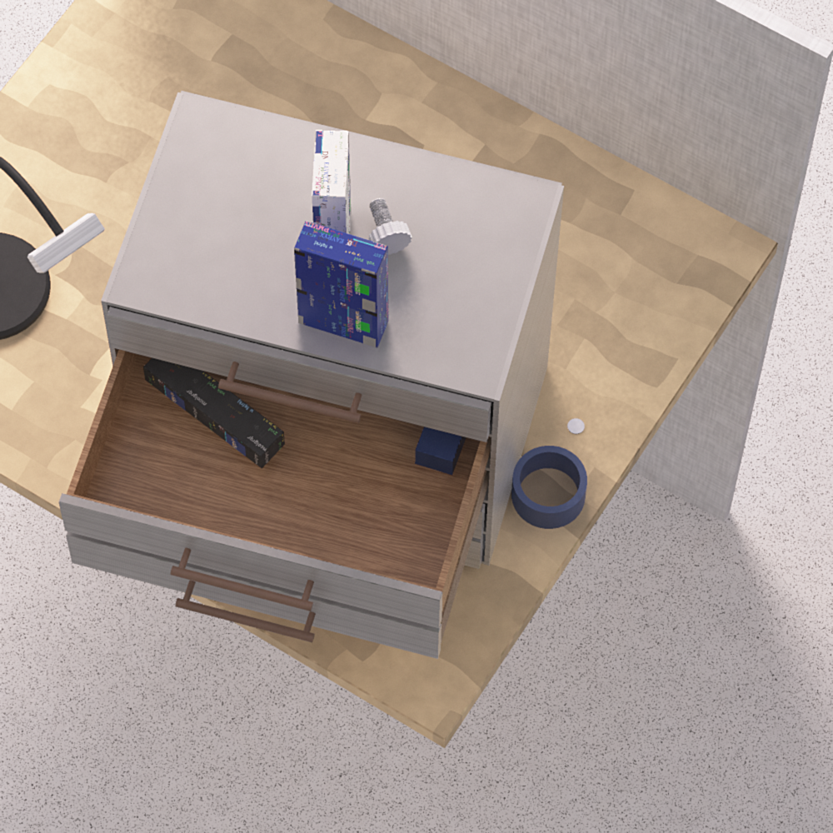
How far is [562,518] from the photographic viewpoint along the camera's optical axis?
396.7 centimetres

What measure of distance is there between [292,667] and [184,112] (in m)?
1.355

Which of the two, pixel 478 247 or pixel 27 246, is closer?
pixel 478 247

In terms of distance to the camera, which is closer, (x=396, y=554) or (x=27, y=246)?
(x=396, y=554)

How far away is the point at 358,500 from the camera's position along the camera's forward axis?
3.694 metres

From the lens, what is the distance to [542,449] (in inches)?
156.90

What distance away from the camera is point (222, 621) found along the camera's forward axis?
4882 millimetres

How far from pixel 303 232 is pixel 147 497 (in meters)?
0.431

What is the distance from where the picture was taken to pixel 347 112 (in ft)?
13.983

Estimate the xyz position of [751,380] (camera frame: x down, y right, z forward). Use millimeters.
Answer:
(-52, 482, 4528)

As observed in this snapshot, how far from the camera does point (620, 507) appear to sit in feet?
16.313

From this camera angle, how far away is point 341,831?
4732 mm

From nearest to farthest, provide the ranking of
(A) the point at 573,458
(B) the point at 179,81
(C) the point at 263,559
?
(C) the point at 263,559, (A) the point at 573,458, (B) the point at 179,81

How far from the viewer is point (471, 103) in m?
4.269

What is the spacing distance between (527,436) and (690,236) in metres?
0.369

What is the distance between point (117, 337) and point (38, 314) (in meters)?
0.480

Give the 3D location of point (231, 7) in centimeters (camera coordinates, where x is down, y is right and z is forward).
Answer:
(-56.4, -25.4, 433.7)
